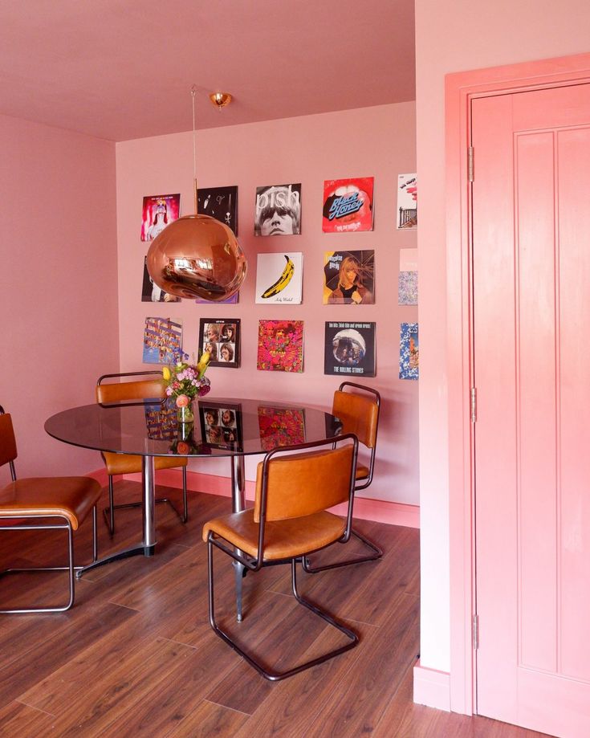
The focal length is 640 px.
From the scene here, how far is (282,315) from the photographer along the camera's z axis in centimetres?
426

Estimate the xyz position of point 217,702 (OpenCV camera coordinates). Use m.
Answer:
(-0.27, 1.18, 2.26)

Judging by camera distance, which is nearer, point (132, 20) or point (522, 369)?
point (522, 369)

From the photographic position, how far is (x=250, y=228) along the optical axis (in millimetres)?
4324

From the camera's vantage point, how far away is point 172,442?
282cm

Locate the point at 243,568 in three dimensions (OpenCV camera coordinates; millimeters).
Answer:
(-252, 979, 3109)

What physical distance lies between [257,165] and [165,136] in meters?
0.80

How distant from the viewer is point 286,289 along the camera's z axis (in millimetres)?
4211

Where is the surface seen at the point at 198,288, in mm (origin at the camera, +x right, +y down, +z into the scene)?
(-467, -389, 3076)

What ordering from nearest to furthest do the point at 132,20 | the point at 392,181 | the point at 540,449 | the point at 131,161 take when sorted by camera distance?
the point at 540,449 < the point at 132,20 < the point at 392,181 < the point at 131,161

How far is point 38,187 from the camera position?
4.19 meters

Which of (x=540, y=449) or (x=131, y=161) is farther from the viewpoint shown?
(x=131, y=161)

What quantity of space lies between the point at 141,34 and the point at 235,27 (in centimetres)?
42

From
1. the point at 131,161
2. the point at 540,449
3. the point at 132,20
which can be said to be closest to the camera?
the point at 540,449

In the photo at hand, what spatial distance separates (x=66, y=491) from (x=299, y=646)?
1.34 meters

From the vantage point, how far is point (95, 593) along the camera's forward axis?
3078 millimetres

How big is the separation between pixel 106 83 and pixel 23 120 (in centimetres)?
98

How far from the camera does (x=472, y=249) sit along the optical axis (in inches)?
82.4

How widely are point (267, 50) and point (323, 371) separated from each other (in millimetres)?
1947

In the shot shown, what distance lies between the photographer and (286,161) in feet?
13.6

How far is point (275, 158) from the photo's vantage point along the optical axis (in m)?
4.18

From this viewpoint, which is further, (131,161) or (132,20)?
(131,161)

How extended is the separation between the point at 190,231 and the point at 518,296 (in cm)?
161
